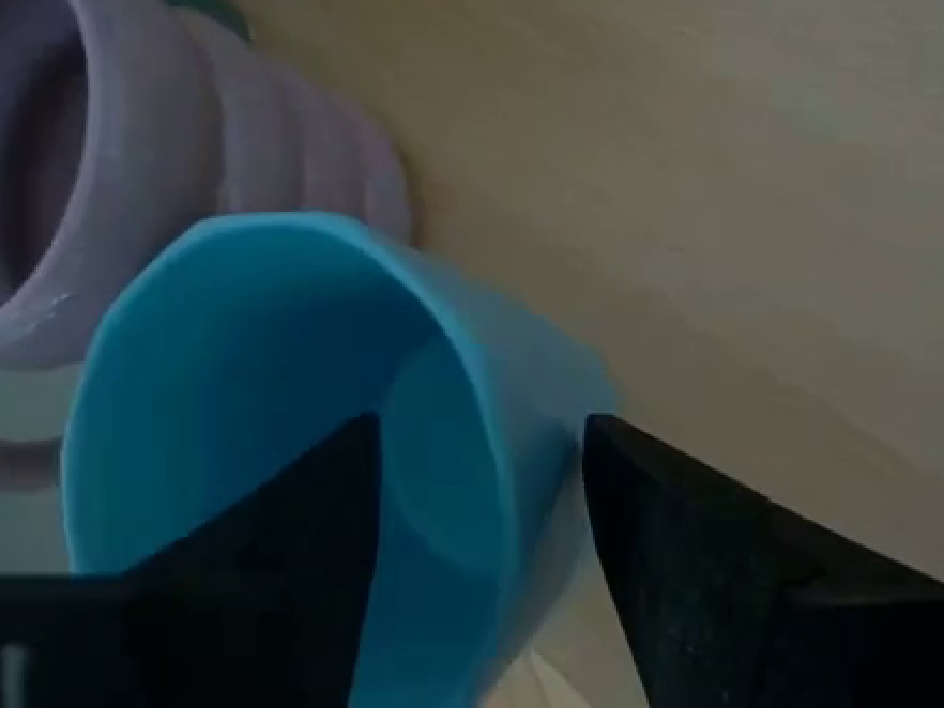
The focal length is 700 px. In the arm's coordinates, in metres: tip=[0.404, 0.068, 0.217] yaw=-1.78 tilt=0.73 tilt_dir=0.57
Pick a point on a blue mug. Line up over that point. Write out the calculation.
Blue mug: at (292, 324)
Where the gripper would land: (617, 444)
Offset right in the picture ≈ -0.046 m
Offset up in the picture ≈ 0.025 m
Picture right, in the arm's axes = (cos(yaw), sin(yaw)) = (cos(-1.78), sin(-1.78)) = (-0.208, -0.978)
Picture up, in the arm's axes = (-sin(yaw), cos(yaw)) = (0.978, -0.208)
Move = offset right × picture right + offset up × picture up = -0.046 × (-0.208, -0.978) + 0.025 × (0.978, -0.208) = (0.034, 0.040) m
New position = tip + move = (0.404, 0.068) + (0.034, 0.040) = (0.438, 0.108) m
Distance to move = √(0.034² + 0.040²) = 0.052 m
Lined up before moving (within 0.02 m)? 0.052 ≥ 0.02, so no
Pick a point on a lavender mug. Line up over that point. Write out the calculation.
Lavender mug: at (97, 118)
Where the gripper would land: (617, 444)
Offset right in the picture ≈ -0.052 m
Offset up in the picture ≈ 0.054 m
Picture right, in the arm's axes = (cos(yaw), sin(yaw)) = (cos(-1.78), sin(-1.78)) = (-0.208, -0.978)
Picture up, in the arm's axes = (-sin(yaw), cos(yaw)) = (0.978, -0.208)
Move = offset right × picture right + offset up × picture up = -0.052 × (-0.208, -0.978) + 0.054 × (0.978, -0.208) = (0.064, 0.040) m
New position = tip + move = (0.404, 0.068) + (0.064, 0.040) = (0.468, 0.108) m
Distance to move = √(0.064² + 0.040²) = 0.075 m
Lined up before moving (within 0.02 m)? 0.075 ≥ 0.02, so no
